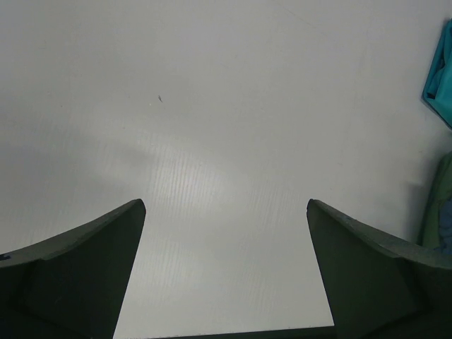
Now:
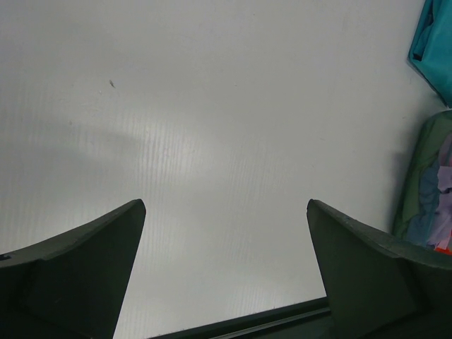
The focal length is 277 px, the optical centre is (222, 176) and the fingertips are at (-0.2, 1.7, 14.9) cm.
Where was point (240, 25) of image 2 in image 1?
[269, 58]
